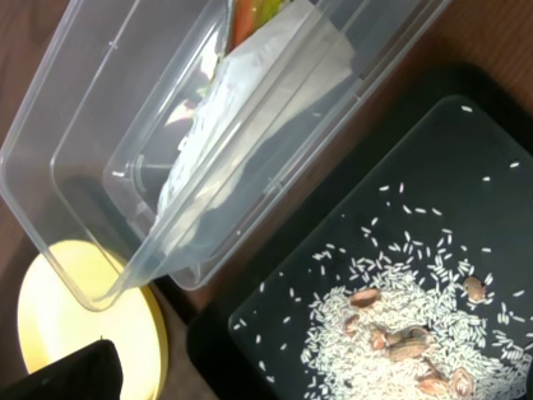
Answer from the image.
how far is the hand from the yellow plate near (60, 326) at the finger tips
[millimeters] Approximately 411 mm.
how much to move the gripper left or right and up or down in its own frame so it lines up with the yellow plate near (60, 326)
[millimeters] 259 mm to the left, 189 mm down.
